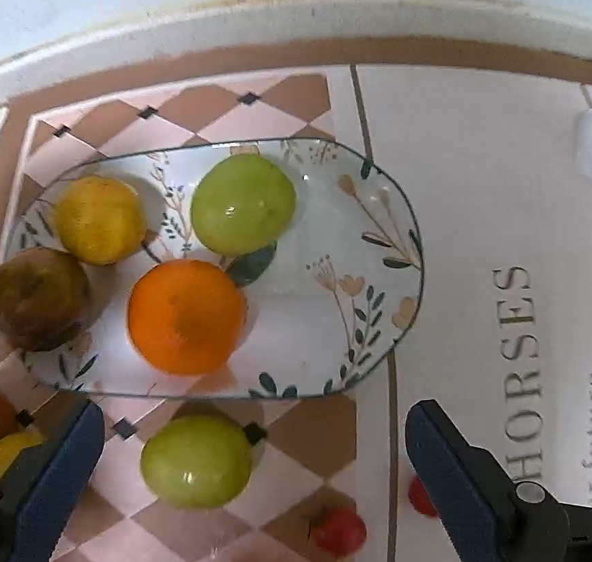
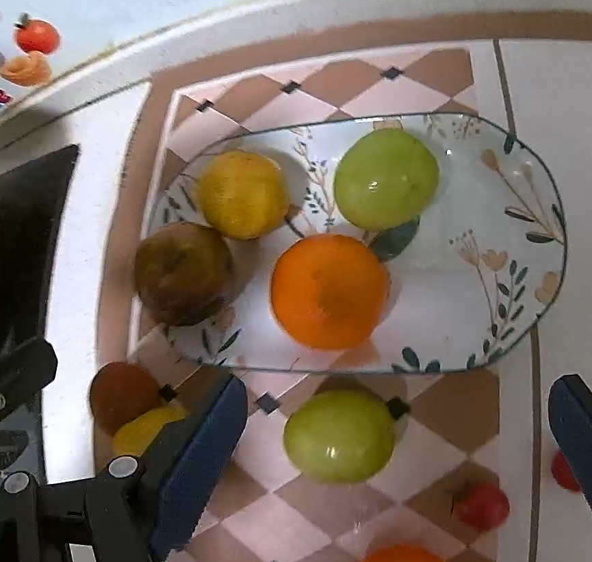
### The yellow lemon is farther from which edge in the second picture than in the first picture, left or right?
left

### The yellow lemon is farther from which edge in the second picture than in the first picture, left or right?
left

